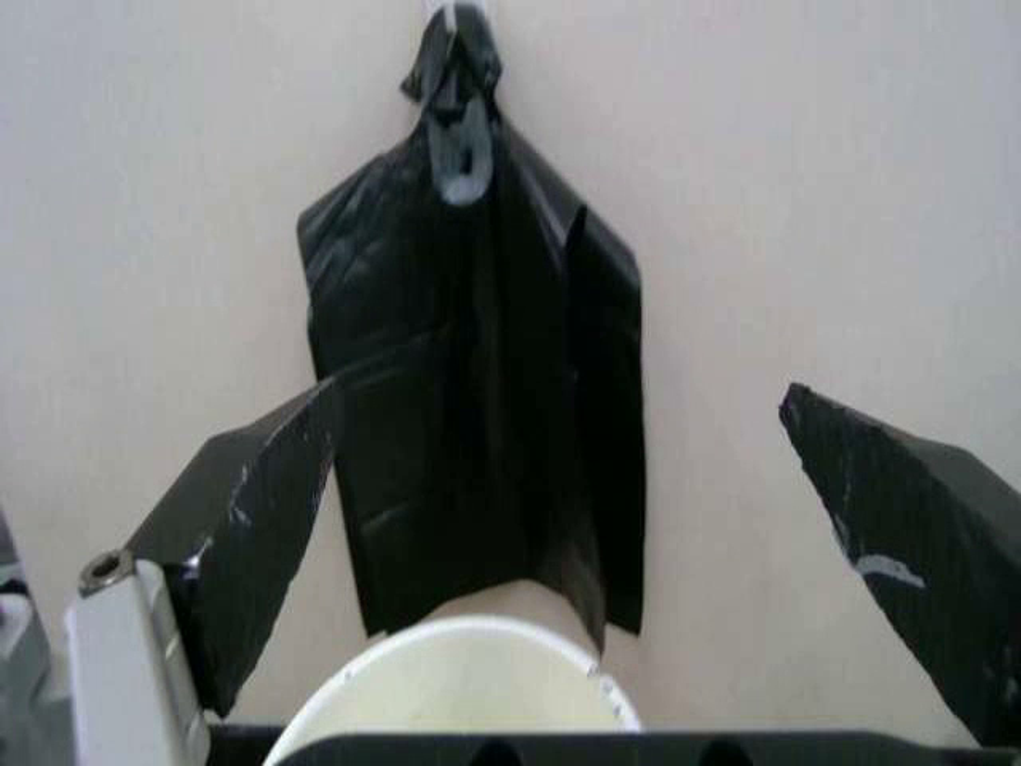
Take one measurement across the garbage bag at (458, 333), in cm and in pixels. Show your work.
Actual size ≈ 27.8 cm
Edge pixels: (312, 349), (640, 314)
Size in the image = √((640 − 312)² + (349 − 314)²) = 330 px
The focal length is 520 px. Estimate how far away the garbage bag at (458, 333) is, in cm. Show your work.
Distance from the camera = focal length × actual size ÷ size in the image = 520 × 27.8 ÷ 330 = 43.8 cm
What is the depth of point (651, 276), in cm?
46.2
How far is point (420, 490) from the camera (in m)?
0.489
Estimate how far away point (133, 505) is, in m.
0.585
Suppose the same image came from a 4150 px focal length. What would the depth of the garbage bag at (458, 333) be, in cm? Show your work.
Distance from the camera = focal length × actual size ÷ size in the image = 4150 × 27.8 ÷ 330 = 349.6 cm
